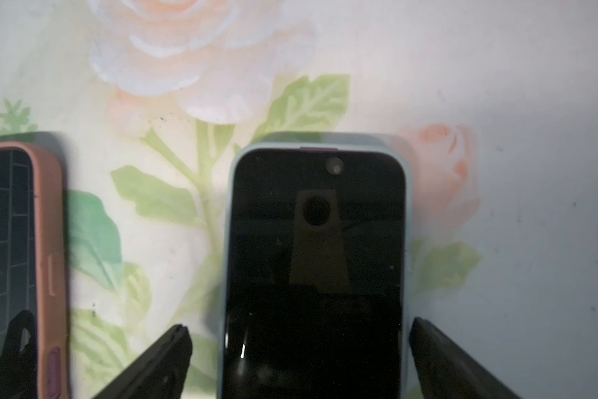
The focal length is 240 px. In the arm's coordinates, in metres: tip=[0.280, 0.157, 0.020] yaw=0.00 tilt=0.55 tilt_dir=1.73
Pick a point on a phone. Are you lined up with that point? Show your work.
Phone: pixel (315, 328)
Spot straight below the gripper: (295, 331)
Gap right in the image ~ 0.008 m
Gap up in the image ~ 0.001 m
Image right, in the arm's axes = (cos(yaw), sin(yaw)) = (cos(0.00), sin(0.00)) = (1.000, 0.000)
Image up, in the arm's axes = (-sin(yaw), cos(yaw)) = (0.000, 1.000)
Move = gap right * image right + gap up * image up = 0.008 * (1.000, 0.000) + 0.001 * (0.000, 1.000) = (0.008, 0.001) m
Goal = tip + move = (0.280, 0.157) + (0.008, 0.001) = (0.288, 0.158) m
Length of the move = sqrt(0.008**2 + 0.001**2) = 0.008 m
Lined up (within 0.02 m)? 0.008 < 0.02, so yes
